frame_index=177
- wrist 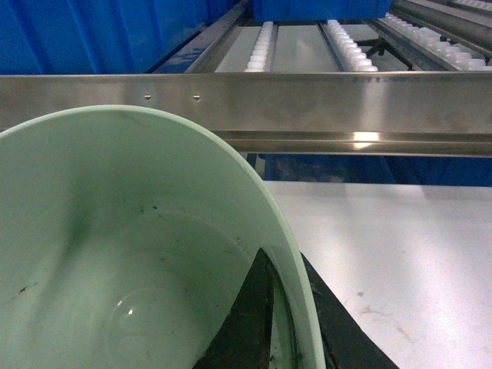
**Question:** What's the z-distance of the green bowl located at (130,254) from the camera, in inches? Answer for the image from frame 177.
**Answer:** Roughly 5 inches

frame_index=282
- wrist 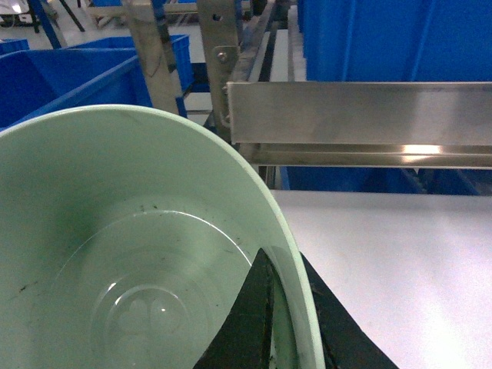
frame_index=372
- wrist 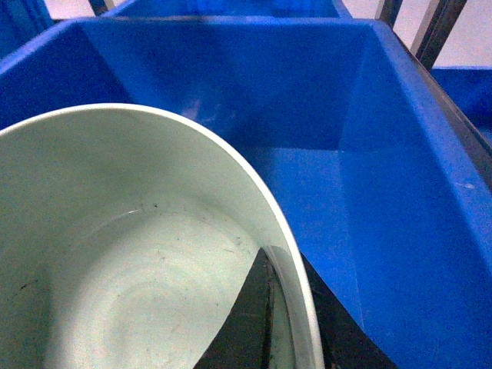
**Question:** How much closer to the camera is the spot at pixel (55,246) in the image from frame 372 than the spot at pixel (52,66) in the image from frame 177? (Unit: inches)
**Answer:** 9 inches

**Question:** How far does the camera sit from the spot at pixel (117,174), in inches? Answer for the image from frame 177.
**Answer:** Roughly 4 inches

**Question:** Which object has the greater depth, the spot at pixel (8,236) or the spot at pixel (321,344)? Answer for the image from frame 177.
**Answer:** The spot at pixel (8,236)

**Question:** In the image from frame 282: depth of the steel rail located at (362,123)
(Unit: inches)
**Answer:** Roughly 13 inches

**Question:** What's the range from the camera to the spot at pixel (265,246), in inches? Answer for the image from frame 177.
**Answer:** Roughly 3 inches

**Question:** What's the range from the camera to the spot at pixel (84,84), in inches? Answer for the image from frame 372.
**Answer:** Roughly 14 inches

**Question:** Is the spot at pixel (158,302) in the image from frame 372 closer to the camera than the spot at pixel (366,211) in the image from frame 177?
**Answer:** Yes

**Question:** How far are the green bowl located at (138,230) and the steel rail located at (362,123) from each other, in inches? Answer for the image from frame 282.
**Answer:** Roughly 11 inches

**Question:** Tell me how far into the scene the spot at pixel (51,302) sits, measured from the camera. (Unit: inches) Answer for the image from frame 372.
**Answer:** Roughly 4 inches

